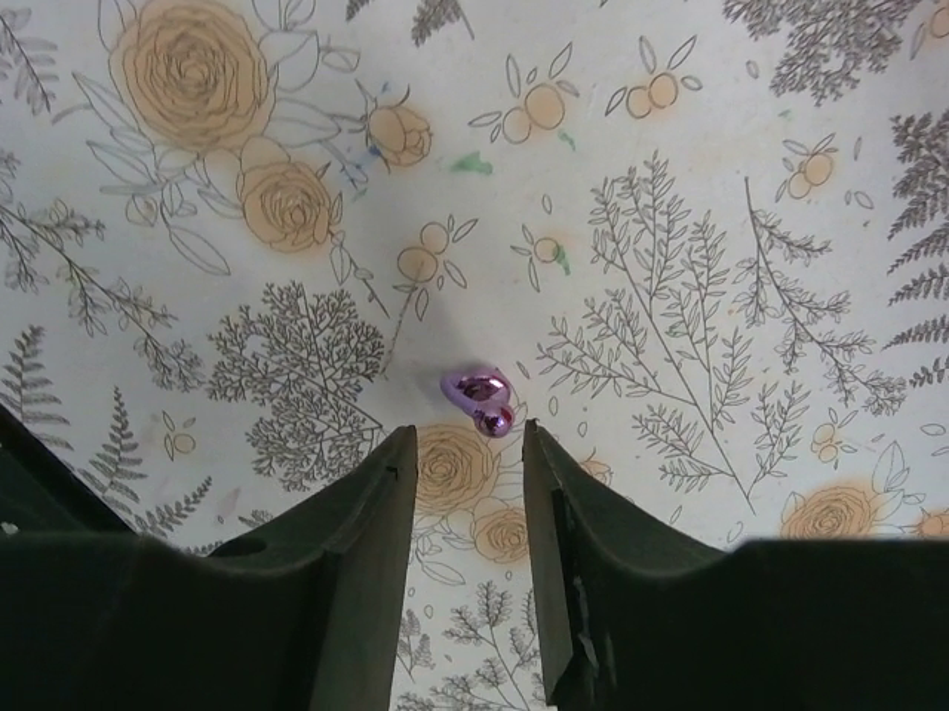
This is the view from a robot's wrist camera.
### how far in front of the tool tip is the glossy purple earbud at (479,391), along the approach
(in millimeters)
36

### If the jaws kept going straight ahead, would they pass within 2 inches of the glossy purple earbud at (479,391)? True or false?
true

